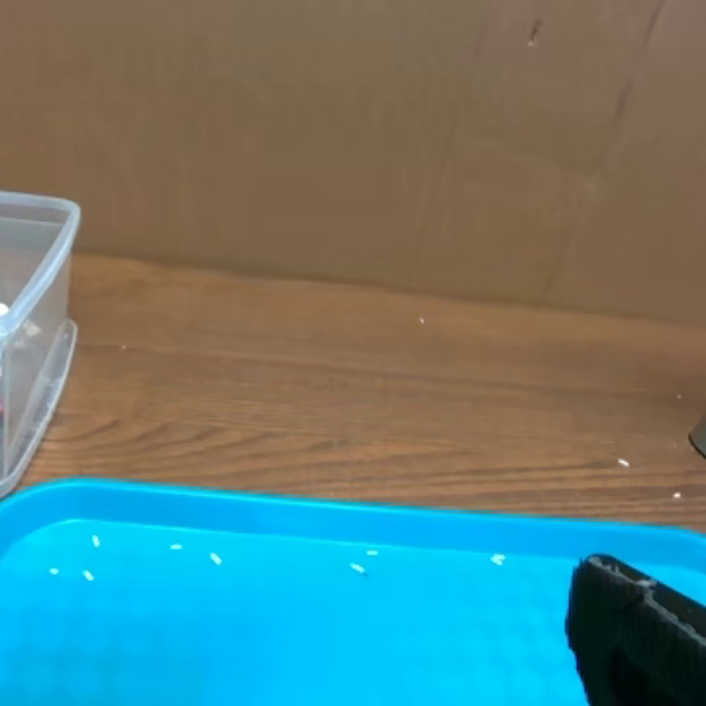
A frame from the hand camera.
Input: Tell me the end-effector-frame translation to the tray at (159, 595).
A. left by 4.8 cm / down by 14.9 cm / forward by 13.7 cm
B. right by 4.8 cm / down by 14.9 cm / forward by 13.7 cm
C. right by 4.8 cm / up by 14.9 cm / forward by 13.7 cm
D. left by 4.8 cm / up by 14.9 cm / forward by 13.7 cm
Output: A.
